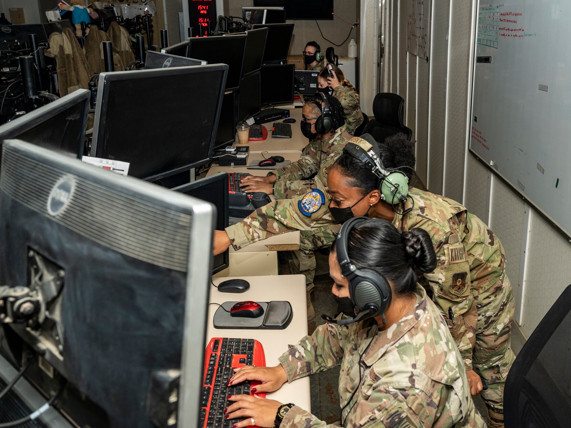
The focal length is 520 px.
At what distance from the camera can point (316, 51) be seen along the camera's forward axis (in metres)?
6.05

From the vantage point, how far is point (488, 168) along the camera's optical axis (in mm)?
2821

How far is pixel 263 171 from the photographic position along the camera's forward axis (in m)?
3.23

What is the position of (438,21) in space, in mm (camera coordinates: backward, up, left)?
(-3904, 1437, -1144)

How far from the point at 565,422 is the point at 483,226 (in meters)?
0.78

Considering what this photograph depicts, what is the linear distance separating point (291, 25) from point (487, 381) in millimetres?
3796

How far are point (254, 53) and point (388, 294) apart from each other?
284cm

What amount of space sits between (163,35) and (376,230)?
2.92 metres

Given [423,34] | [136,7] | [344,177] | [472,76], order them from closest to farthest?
1. [344,177]
2. [472,76]
3. [423,34]
4. [136,7]

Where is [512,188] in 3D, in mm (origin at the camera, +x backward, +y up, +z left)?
(-2446, 118, -1065)

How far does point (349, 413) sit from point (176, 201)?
884mm

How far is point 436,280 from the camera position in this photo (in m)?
1.56

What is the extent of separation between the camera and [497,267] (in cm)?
179

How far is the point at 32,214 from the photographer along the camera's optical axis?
0.66m

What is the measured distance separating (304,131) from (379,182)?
4.99ft

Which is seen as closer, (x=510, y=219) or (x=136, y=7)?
(x=510, y=219)

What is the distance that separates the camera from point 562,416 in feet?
3.77

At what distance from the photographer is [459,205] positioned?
5.59 feet

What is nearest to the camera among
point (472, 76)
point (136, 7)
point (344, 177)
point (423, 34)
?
point (344, 177)

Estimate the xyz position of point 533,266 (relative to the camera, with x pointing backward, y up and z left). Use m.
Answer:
(-2.28, -0.23, -1.09)

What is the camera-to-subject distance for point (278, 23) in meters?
5.66

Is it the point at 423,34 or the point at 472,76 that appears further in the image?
the point at 423,34

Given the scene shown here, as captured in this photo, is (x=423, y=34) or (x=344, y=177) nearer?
(x=344, y=177)
